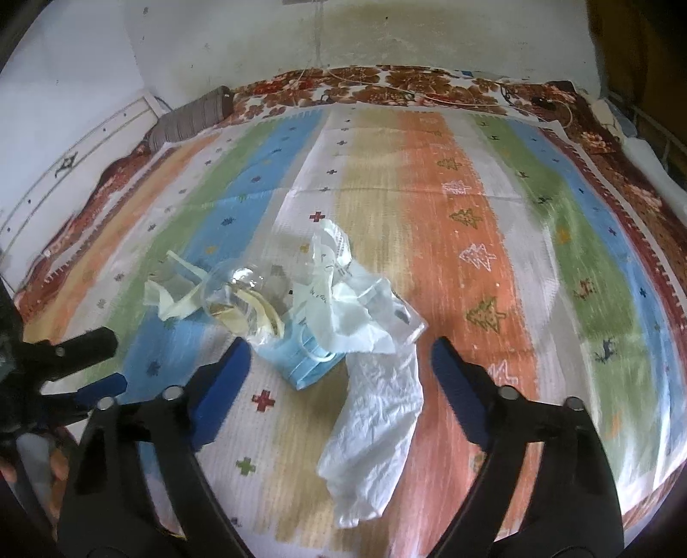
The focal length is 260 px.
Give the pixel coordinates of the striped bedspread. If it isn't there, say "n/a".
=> x=451, y=193
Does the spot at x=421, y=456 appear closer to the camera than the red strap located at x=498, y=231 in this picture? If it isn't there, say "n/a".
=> n/a
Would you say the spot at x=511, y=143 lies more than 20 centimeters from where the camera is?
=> yes
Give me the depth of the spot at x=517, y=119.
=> 52.9 centimeters
